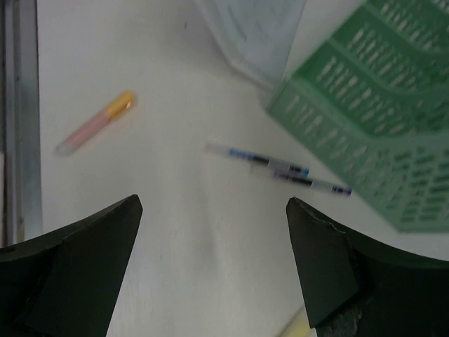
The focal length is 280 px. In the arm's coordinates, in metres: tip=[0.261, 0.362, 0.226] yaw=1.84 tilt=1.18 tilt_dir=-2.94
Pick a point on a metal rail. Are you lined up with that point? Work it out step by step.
Metal rail: at (17, 105)
Going straight down, the gripper lands at: (195, 231)
Error right in the image ≈ -0.237 m
Error up in the image ≈ 0.157 m
Image right, in the arm's axes = (cos(yaw), sin(yaw)) = (cos(1.84), sin(1.84)) = (-0.266, 0.964)
Image up, in the arm's axes = (-sin(yaw), cos(yaw)) = (-0.964, -0.266)
Move = error right × image right + error up × image up = -0.237 × (-0.266, 0.964) + 0.157 × (-0.964, -0.266) = (-0.088, -0.270) m
Target = tip + move = (0.261, 0.362) + (-0.088, -0.270) = (0.173, 0.092) m
Length of the move = √((-0.088)² + (-0.270)²) = 0.284 m
Lined up (within 0.02 m)? 0.284 ≥ 0.02, so no
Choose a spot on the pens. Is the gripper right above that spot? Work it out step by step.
Pens: at (280, 168)
Going straight down, the gripper lands at: (195, 231)
Error right in the image ≈ 0.111 m
Error up in the image ≈ 0.084 m
Image right, in the arm's axes = (cos(yaw), sin(yaw)) = (cos(1.84), sin(1.84)) = (-0.266, 0.964)
Image up, in the arm's axes = (-sin(yaw), cos(yaw)) = (-0.964, -0.266)
Move = error right × image right + error up × image up = 0.111 × (-0.266, 0.964) + 0.084 × (-0.964, -0.266) = (-0.111, 0.085) m
Target = tip + move = (0.261, 0.362) + (-0.111, 0.085) = (0.150, 0.447) m
Length of the move = √((-0.111)² + 0.085²) = 0.140 m
Lined up (within 0.02 m)? 0.140 ≥ 0.02, so no
